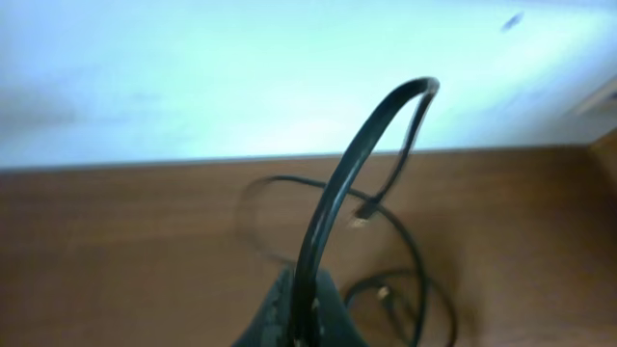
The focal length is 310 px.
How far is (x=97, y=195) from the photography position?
54.9 cm

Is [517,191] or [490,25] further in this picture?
[517,191]

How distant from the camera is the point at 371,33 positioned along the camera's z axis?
1.428ft

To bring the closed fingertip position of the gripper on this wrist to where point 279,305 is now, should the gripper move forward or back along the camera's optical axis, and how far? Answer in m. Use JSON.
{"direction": "back", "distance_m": 0.026}

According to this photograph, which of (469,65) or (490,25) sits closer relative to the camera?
(490,25)

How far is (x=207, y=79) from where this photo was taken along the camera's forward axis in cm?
45.7

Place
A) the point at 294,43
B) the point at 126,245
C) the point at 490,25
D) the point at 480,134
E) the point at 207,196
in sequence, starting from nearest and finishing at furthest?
the point at 294,43 → the point at 490,25 → the point at 126,245 → the point at 207,196 → the point at 480,134

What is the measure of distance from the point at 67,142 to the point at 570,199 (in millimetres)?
1074

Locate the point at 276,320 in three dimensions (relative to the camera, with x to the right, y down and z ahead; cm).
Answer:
(-0.7, 3.0, 6.4)

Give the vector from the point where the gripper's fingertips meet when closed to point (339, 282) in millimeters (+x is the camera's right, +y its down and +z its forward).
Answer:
(54, 157, 454)

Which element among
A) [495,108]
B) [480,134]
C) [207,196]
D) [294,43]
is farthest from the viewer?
[480,134]

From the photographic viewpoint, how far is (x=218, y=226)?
0.561 m

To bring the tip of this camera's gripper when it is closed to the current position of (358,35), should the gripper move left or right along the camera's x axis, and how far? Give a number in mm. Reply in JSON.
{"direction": "right", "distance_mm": 69}

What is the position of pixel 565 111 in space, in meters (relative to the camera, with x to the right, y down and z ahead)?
(0.589, -0.144, 0.713)

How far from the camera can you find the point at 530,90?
619 mm

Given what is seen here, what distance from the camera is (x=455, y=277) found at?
1.954 ft

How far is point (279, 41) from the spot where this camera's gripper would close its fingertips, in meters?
0.391

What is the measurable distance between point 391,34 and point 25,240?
0.645 metres

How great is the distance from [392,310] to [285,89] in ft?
1.370

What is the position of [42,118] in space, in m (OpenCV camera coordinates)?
(-0.398, -0.084, 0.462)

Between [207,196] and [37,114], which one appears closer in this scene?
[37,114]

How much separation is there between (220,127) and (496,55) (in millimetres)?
482

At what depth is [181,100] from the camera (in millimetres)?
483

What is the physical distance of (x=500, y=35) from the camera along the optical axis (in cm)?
48.0

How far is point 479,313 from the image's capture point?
0.566 m

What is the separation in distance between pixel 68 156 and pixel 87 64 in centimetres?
22.8

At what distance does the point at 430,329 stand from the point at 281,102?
0.465 meters
